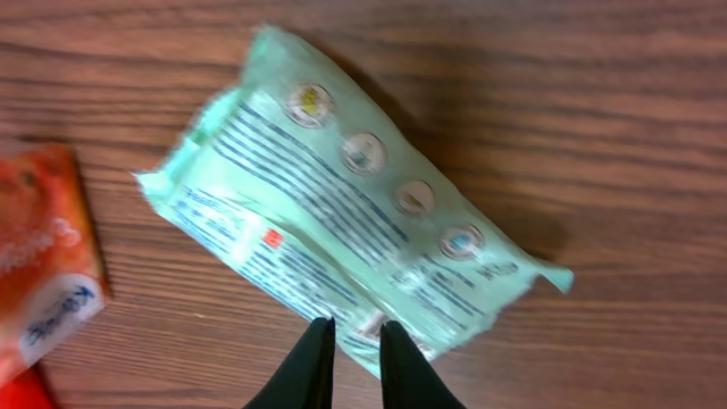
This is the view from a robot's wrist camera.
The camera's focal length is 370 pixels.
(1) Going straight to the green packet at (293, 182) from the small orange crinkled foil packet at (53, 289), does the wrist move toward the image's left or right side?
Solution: Right
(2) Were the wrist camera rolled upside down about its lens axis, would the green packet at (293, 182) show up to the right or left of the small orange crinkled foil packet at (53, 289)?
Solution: Left
